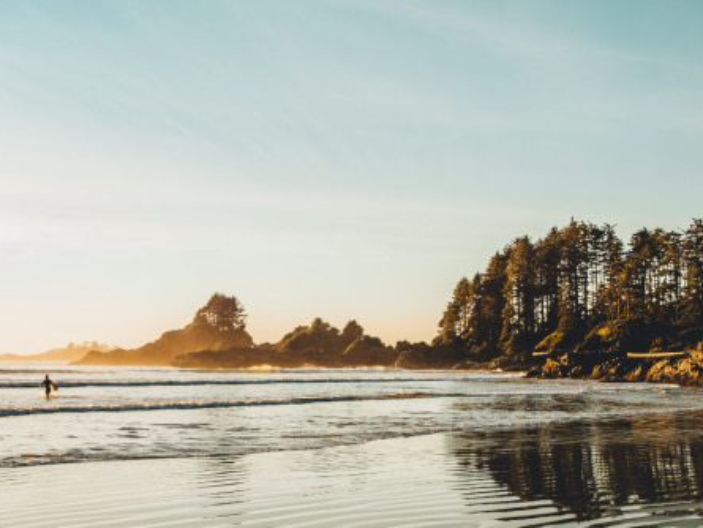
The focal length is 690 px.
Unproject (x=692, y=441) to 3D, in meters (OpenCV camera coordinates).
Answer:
(8.45, 4.43, 18.88)

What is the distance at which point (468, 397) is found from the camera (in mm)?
43157

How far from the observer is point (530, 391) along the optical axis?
50.6 m

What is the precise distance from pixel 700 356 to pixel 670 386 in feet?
17.8

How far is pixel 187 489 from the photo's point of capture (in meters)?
11.8

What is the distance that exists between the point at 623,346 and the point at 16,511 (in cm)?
8189

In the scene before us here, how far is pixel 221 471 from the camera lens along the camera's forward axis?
13913 mm

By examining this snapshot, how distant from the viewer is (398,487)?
12086 millimetres

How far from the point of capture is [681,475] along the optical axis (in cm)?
1329

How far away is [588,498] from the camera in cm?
1102

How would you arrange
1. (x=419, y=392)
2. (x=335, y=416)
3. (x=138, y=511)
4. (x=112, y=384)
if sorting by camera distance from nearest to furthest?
(x=138, y=511) < (x=335, y=416) < (x=419, y=392) < (x=112, y=384)

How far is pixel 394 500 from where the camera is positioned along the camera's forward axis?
429 inches

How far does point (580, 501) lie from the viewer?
35.3 ft

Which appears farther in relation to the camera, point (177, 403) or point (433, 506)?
point (177, 403)

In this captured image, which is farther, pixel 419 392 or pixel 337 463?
pixel 419 392

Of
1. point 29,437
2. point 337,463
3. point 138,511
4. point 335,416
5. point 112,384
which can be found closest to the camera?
point 138,511

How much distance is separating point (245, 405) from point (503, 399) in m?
15.0

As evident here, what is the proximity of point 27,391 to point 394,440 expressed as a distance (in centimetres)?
3669

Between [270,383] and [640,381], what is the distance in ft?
107

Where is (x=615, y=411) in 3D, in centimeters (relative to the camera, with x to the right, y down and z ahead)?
(1095, 618, 3120)

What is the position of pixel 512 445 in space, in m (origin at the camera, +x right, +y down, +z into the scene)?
(4.05, 4.63, 18.73)

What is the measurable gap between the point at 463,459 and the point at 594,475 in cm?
319

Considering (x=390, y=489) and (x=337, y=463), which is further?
(x=337, y=463)
